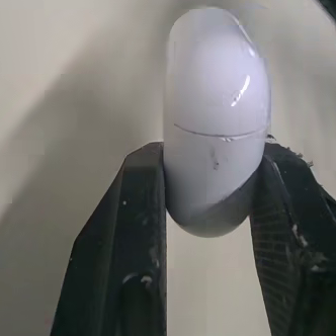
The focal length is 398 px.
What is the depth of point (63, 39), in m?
0.15
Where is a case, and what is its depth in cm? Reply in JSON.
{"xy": [217, 123], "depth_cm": 6.9}
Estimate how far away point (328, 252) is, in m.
0.06
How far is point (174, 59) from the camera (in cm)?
7.3
